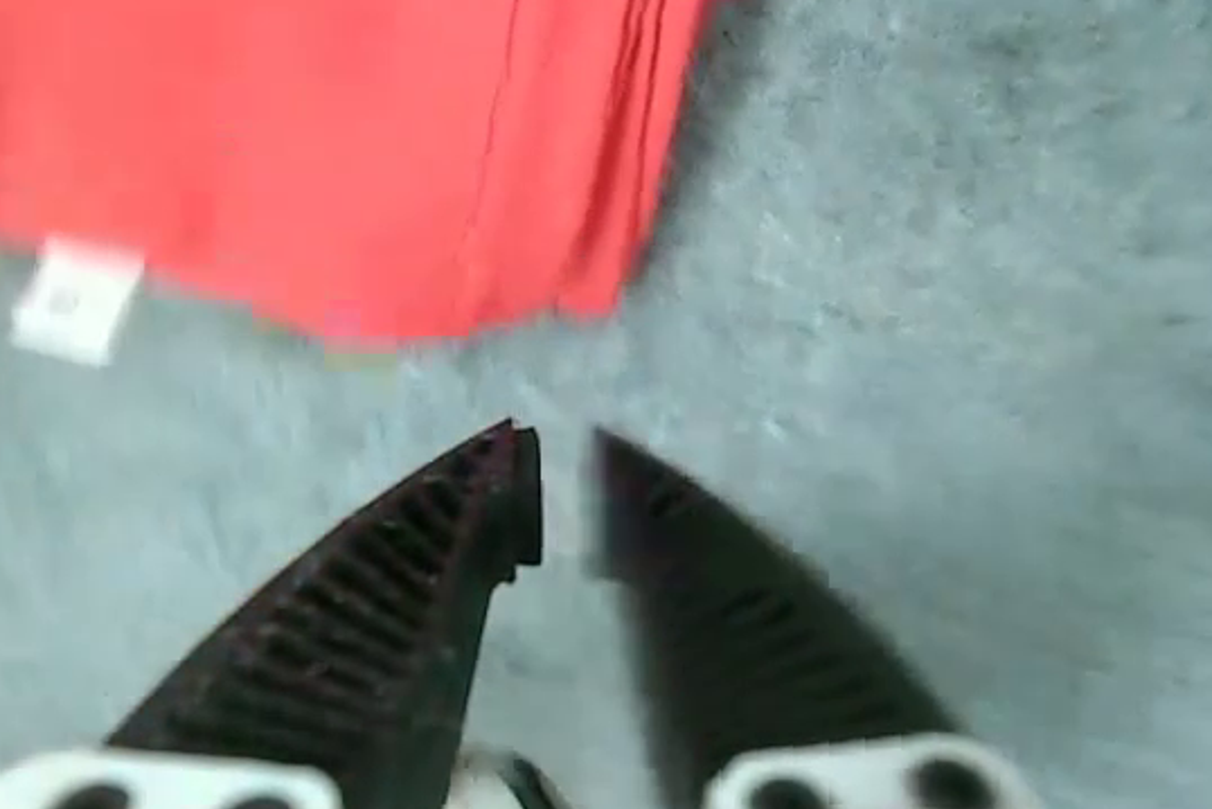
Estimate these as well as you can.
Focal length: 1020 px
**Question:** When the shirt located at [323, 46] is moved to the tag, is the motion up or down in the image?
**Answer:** down

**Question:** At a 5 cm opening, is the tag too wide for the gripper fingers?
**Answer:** No.

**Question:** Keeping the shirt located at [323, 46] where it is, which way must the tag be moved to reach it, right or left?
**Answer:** right

